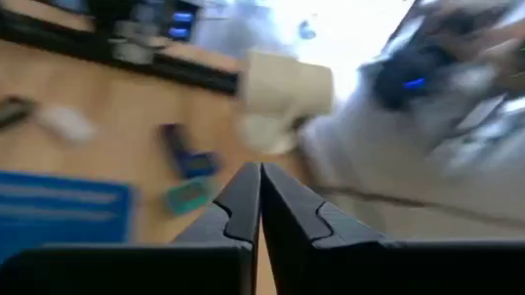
(1) how far in front of the tool tip is the white charger block at (60, 118), along the approach
Round it.
Solution: 0.31 m or so.
(2) Test item: indicate whether the white charger block at (60, 118) is located left or right of the gripper.
Solution: Left.
